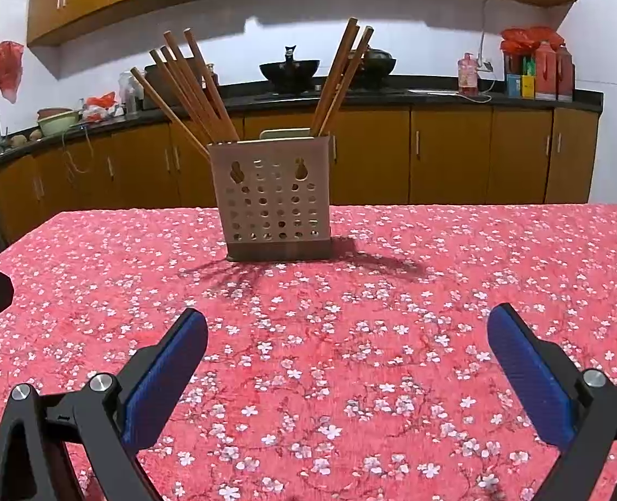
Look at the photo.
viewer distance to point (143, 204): 1.65 meters
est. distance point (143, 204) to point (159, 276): 1.47 meters
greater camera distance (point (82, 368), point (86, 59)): point (86, 59)
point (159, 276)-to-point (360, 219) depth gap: 0.11 meters
